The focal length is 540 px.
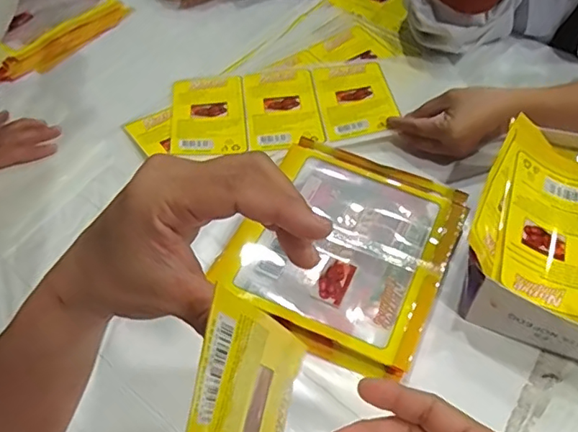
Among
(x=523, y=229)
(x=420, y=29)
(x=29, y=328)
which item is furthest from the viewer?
(x=420, y=29)

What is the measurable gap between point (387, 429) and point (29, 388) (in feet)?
0.596

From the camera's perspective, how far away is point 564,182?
0.502 metres

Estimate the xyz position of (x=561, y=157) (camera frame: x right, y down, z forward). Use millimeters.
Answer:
(258, -56, 514)

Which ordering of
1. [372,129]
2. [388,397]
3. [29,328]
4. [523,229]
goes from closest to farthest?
[29,328] → [388,397] → [523,229] → [372,129]

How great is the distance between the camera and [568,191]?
1.627 ft

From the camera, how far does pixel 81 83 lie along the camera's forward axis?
0.683 meters

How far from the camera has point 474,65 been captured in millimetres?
679

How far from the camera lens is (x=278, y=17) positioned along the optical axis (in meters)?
0.752

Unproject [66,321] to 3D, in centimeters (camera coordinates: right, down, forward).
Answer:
(-10.0, 4.8, 24.2)

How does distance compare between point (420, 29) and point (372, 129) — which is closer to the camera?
point (372, 129)

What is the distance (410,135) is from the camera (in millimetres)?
566

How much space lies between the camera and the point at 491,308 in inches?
16.61

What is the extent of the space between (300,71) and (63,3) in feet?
1.170

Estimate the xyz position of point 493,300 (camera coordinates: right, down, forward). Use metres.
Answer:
(0.158, 0.065, 0.418)

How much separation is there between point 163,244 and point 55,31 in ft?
2.050

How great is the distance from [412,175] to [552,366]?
0.702 ft

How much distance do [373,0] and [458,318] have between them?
0.506 m

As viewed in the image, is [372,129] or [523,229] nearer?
[523,229]

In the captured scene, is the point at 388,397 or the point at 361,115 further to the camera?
the point at 361,115

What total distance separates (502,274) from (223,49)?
1.500ft

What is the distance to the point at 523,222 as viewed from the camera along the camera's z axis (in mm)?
465

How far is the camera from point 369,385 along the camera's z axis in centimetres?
28.8
